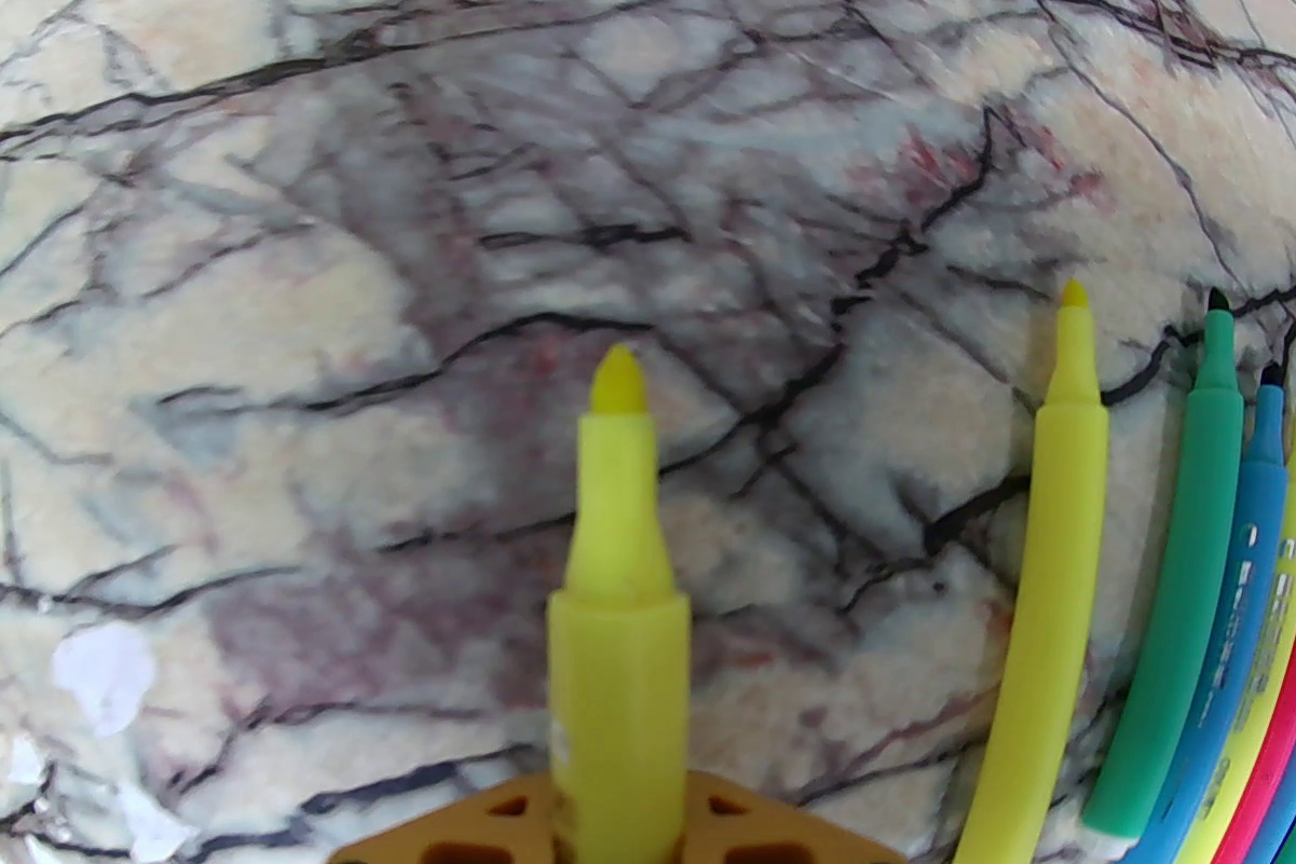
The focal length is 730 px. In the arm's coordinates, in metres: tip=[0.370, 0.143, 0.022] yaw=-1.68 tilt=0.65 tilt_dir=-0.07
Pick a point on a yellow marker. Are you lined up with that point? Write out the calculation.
Yellow marker: pixel (1052, 613)
Where the gripper would land if it went straight down: (638, 747)
Error right in the image: about 0.071 m
Error up in the image: about 0.012 m
Image right, in the arm's axes = (cos(yaw), sin(yaw)) = (cos(-1.68), sin(-1.68)) = (-0.109, -0.994)
Image up, in the arm's axes = (-sin(yaw), cos(yaw)) = (0.994, -0.109)
Move = error right * image right + error up * image up = 0.071 * (-0.109, -0.994) + 0.012 * (0.994, -0.109) = (0.004, -0.072) m
New position = tip + move = (0.370, 0.143) + (0.004, -0.072) = (0.374, 0.071) m
Distance to move = sqrt(0.004^2 + (-0.072)^2) = 0.072 m
Lined up (within 0.02 m)? 0.072 >= 0.02, so no
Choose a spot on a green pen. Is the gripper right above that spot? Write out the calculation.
Green pen: pixel (1119, 804)
Where the gripper would land if it went straight down: (638, 747)
Error right in the image: about 0.093 m
Error up in the image: about -0.031 m
Image right, in the arm's axes = (cos(yaw), sin(yaw)) = (cos(-1.68), sin(-1.68)) = (-0.109, -0.994)
Image up, in the arm's axes = (-sin(yaw), cos(yaw)) = (0.994, -0.109)
Move = error right * image right + error up * image up = 0.093 * (-0.109, -0.994) + (-0.031) * (0.994, -0.109) = (-0.041, -0.089) m
New position = tip + move = (0.370, 0.143) + (-0.041, -0.089) = (0.329, 0.054) m
Distance to move = sqrt((-0.041)^2 + (-0.089)^2) = 0.098 m
Lined up (within 0.02 m)? 0.098 >= 0.02, so no
